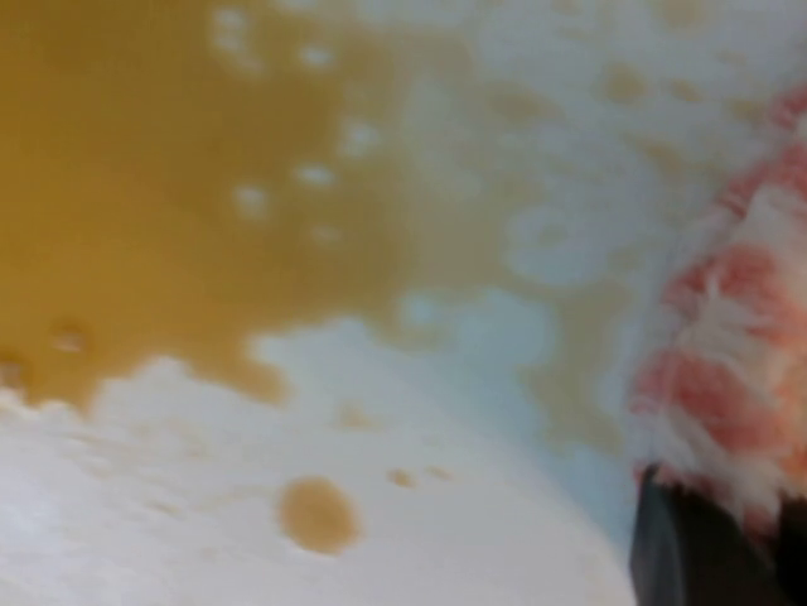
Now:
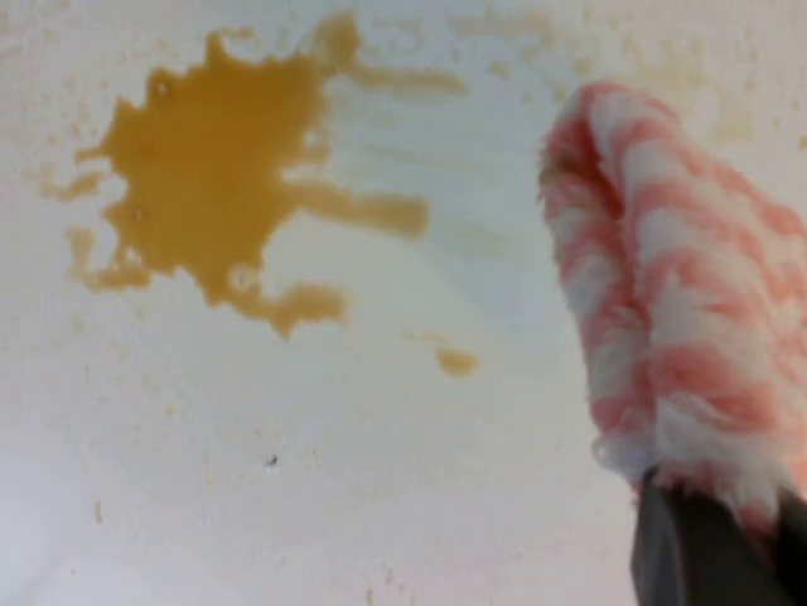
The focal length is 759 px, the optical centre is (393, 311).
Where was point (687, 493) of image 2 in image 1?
on the gripper
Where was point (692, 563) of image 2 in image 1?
on the gripper
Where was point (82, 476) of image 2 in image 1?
out of view
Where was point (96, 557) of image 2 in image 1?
out of view
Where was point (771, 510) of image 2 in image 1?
on the gripper
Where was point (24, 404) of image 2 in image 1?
out of view
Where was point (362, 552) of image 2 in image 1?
out of view
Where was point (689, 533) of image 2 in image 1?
on the gripper
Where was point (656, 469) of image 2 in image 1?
on the gripper
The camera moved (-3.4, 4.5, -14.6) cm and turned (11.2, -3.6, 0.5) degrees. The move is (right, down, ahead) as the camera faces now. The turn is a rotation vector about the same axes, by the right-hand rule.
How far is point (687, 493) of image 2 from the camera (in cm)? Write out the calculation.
Same point in image 1: it moves with the camera, so can't triangulate
Depth: about 10.3 cm
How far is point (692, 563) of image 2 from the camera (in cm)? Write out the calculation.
Same point in image 1: it moves with the camera, so can't triangulate
Depth: about 8.7 cm
